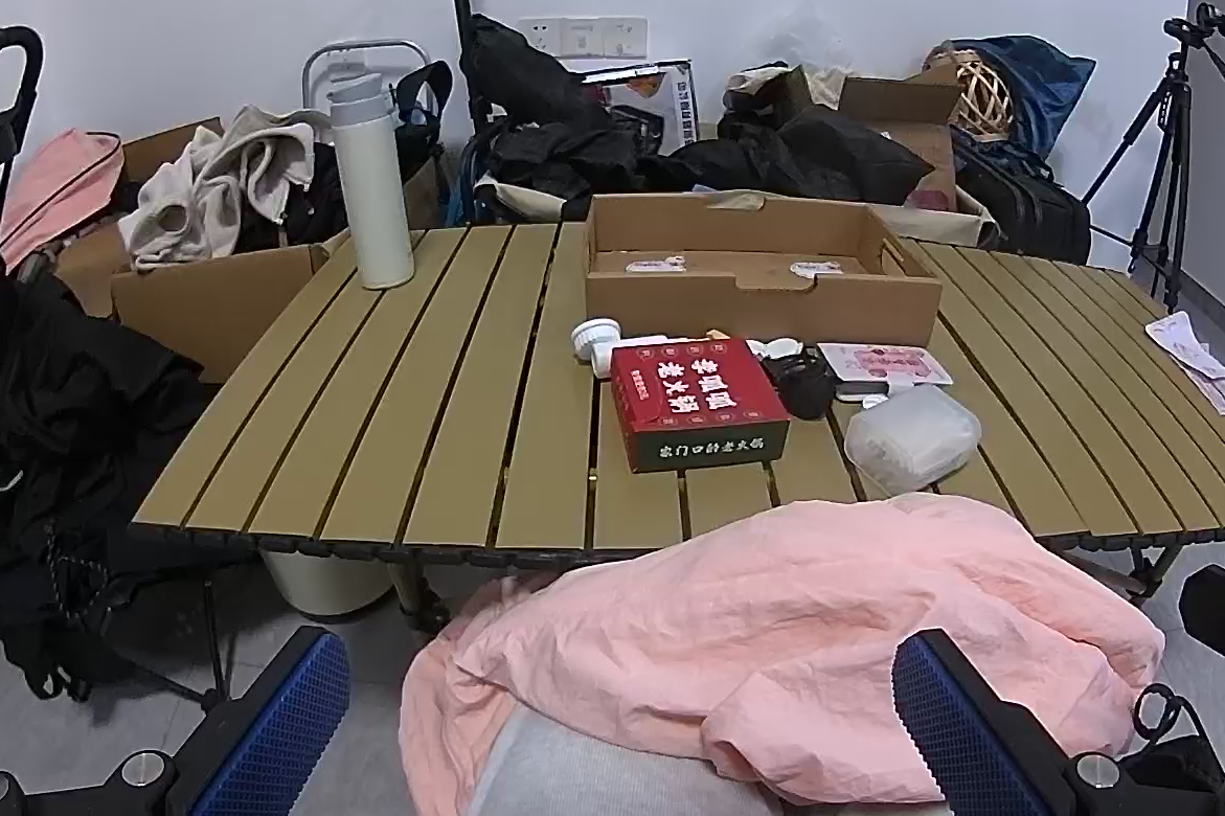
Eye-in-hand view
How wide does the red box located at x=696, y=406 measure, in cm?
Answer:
11.0 cm wide.
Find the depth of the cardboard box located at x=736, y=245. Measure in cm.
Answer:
The cardboard box located at x=736, y=245 sits about 68.8 cm away.
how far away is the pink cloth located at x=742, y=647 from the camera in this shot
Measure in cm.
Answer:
25.4 cm or so.
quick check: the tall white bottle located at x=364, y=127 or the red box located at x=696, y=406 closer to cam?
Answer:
It's the red box.
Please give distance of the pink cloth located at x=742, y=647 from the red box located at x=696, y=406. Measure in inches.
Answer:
8.1 in or so.
